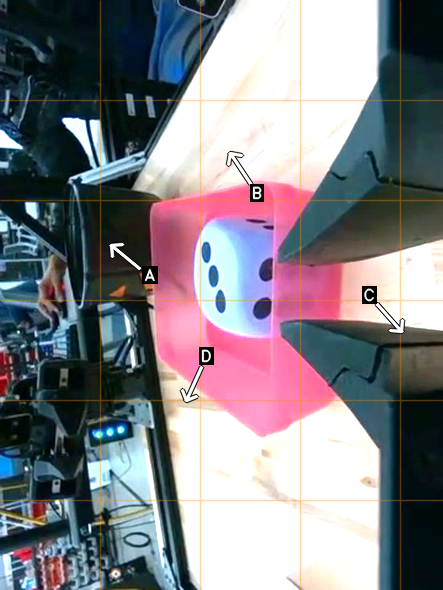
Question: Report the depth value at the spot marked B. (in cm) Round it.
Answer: Along the camera's viewing axis, the spot marked B is 44 cm out.

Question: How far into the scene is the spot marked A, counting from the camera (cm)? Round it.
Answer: From the lens, the spot marked A is about 52 cm away.

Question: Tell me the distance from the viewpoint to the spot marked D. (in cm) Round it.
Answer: The spot marked D sits 60 cm from the camera.

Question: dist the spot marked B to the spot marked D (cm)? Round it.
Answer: The real-world distance between the spot marked B and the spot marked D is approximately 36 cm.

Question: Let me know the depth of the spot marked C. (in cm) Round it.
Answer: The spot marked C lies at roughly 7 cm from the camera.

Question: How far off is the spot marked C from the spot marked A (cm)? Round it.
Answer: The distance separating the spot marked A and the spot marked C is roughly 48 cm.

